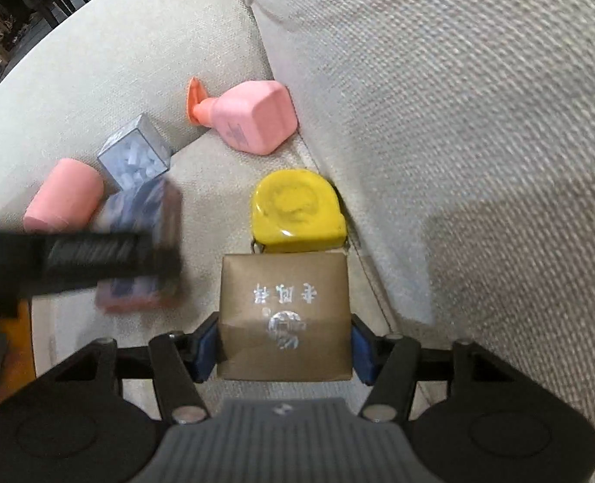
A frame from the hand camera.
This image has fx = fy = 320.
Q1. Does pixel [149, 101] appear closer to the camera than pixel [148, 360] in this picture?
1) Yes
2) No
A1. 2

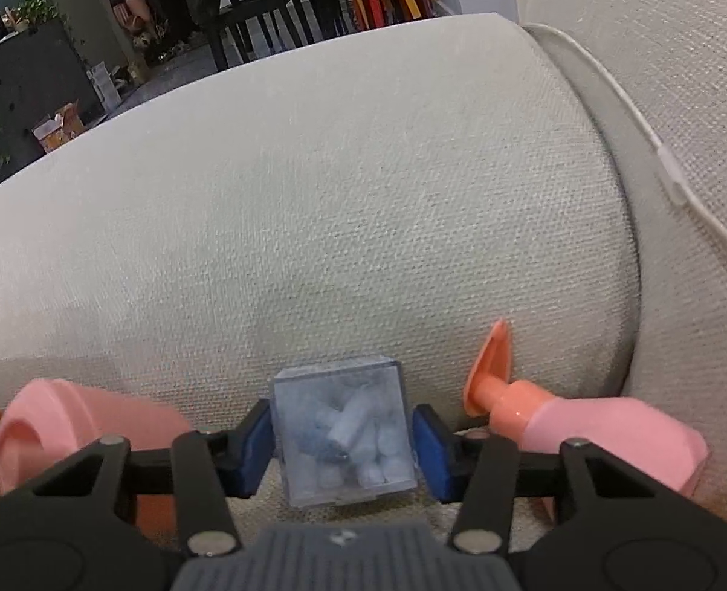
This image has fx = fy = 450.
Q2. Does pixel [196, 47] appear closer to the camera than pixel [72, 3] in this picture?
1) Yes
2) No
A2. 2

